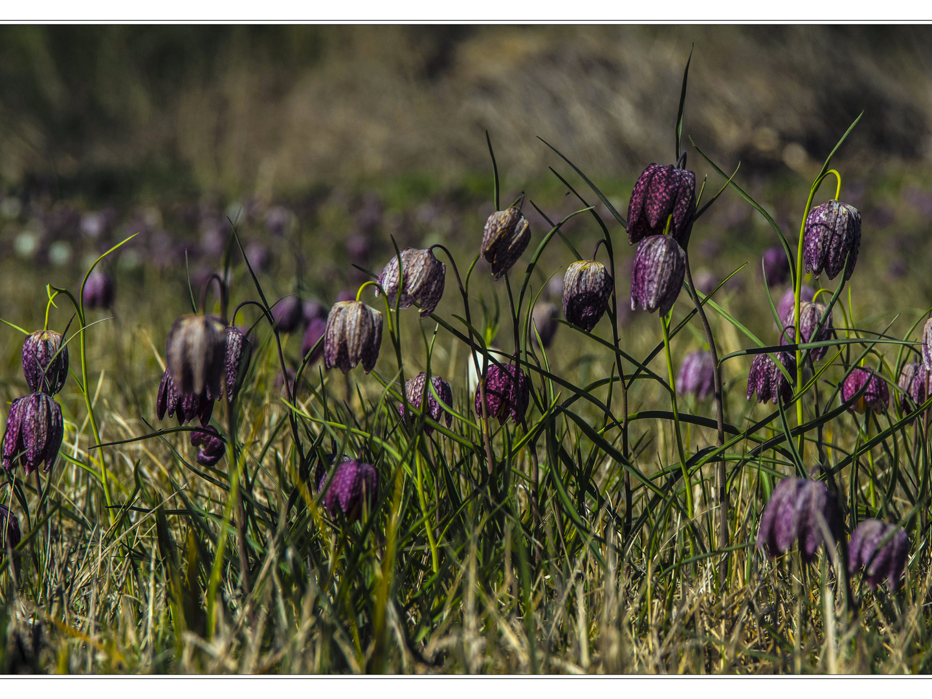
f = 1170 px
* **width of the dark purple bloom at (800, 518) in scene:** 3.8 centimeters
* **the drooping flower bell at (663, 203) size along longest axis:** 4.7 centimeters
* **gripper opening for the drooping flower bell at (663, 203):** 3.0 centimeters
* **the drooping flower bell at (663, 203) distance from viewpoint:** 55.0 centimeters
